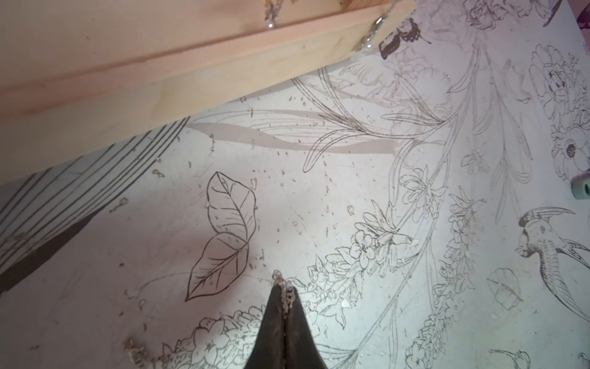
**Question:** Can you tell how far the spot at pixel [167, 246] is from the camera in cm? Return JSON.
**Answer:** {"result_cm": 11.1}

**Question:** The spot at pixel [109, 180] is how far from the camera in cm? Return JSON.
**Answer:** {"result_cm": 10.7}

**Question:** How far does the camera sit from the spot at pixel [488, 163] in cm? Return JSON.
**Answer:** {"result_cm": 20.4}

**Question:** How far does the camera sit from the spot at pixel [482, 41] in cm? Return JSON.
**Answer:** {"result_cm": 22.7}

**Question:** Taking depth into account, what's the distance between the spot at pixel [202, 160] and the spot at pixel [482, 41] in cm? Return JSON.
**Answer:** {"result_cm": 31.6}

